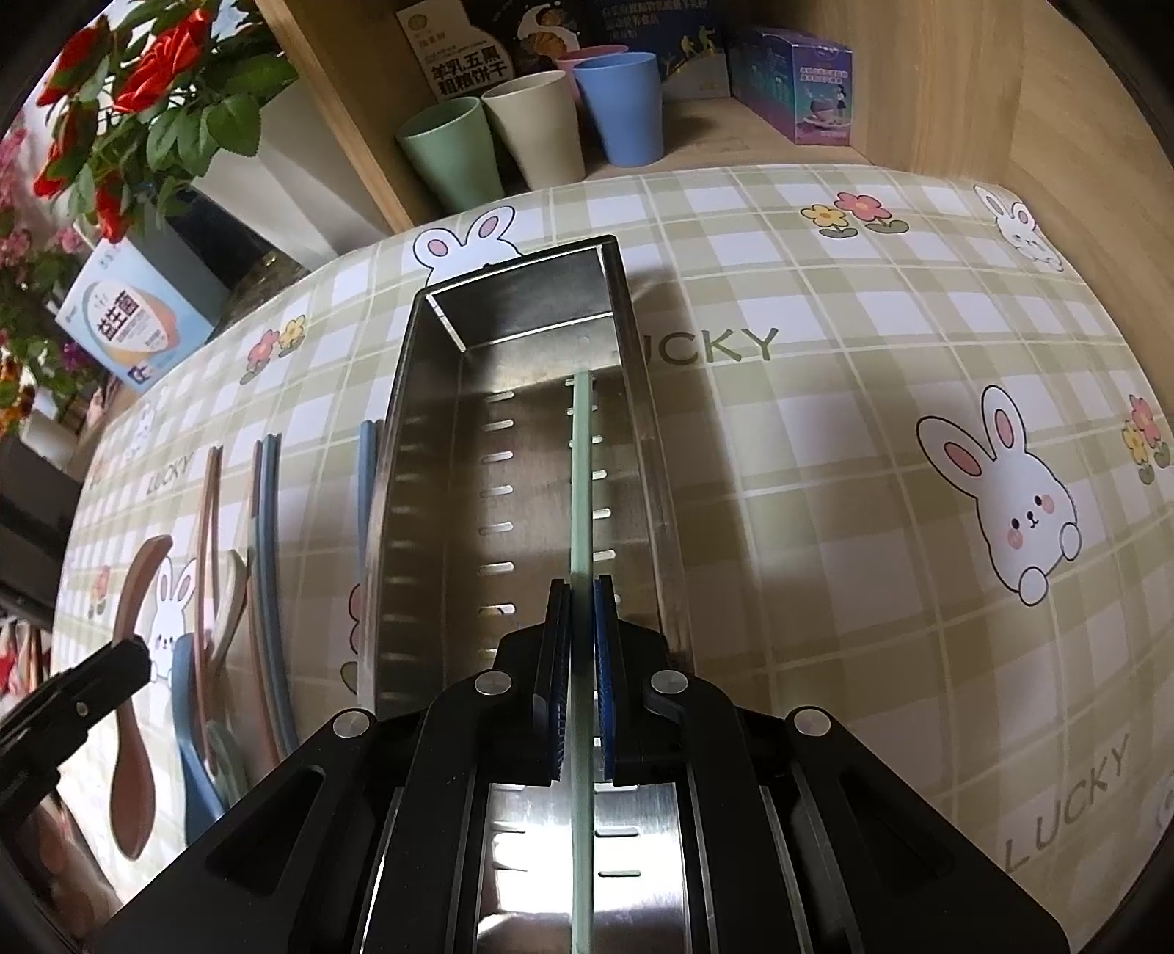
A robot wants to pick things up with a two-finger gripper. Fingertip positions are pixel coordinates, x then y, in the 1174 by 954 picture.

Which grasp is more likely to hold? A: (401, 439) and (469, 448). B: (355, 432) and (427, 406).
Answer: A

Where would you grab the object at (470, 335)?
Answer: [[588, 391], [679, 337]]

